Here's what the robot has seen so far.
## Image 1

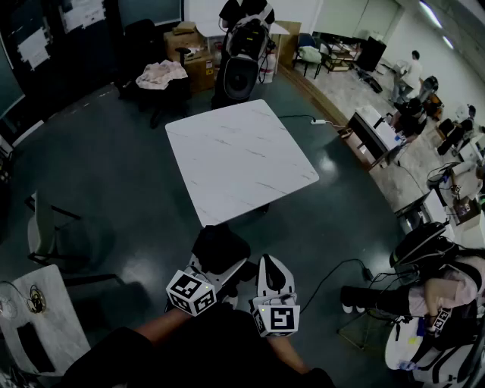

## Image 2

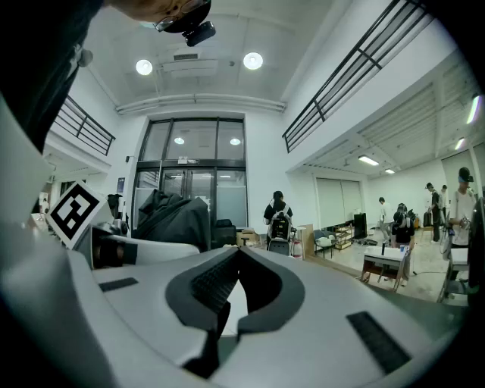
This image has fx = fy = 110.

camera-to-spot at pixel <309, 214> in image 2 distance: 3.1 m
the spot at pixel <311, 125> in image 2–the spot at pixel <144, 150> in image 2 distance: 4.9 m
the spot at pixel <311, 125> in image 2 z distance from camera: 2.2 m
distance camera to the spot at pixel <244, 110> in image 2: 3.5 m
